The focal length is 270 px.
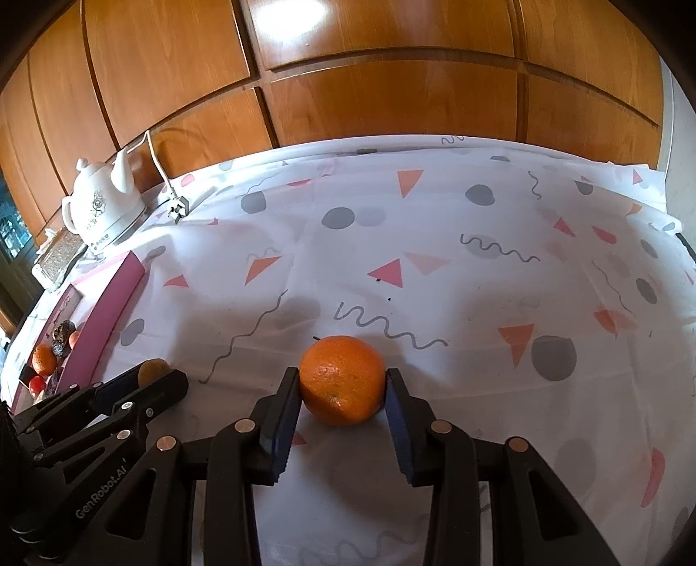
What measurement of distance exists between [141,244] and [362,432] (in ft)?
1.199

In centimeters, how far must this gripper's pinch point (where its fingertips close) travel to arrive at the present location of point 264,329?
6.3

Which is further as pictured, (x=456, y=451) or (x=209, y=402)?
(x=209, y=402)

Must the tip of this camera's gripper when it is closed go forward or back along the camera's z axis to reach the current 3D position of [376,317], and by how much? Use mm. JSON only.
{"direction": "forward", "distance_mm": 27}

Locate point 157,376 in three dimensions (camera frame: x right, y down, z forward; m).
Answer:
(-0.113, 0.045, 0.132)

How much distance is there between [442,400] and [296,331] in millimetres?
92

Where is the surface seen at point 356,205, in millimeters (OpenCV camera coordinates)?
(14, -93, 242)

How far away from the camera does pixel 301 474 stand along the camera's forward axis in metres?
0.101

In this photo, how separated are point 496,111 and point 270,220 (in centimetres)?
35.3

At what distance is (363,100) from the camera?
298 millimetres

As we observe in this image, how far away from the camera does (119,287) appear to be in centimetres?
19.8

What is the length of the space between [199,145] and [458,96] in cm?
43.2

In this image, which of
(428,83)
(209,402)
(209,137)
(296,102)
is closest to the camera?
(209,402)

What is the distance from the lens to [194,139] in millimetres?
359

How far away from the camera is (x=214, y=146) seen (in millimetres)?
372

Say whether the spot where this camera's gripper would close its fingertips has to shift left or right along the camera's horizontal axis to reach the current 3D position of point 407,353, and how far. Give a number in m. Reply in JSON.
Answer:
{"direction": "right", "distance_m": 0.033}

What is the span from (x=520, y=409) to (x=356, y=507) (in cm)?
8.8

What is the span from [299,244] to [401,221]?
0.088 m

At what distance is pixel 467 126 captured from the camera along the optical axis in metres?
0.295

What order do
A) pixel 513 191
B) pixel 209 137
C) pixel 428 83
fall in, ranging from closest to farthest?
pixel 513 191 < pixel 428 83 < pixel 209 137

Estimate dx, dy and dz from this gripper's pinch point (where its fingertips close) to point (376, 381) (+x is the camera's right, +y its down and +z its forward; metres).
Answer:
(0.013, -0.005, -0.024)

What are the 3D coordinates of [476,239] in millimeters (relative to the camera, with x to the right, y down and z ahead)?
(106, -50, 189)

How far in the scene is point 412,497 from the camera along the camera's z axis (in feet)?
0.284

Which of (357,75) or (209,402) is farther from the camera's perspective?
(357,75)

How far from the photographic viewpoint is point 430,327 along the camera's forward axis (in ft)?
0.474

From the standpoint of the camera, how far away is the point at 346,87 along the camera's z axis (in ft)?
0.938

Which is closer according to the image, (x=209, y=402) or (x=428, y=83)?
(x=209, y=402)
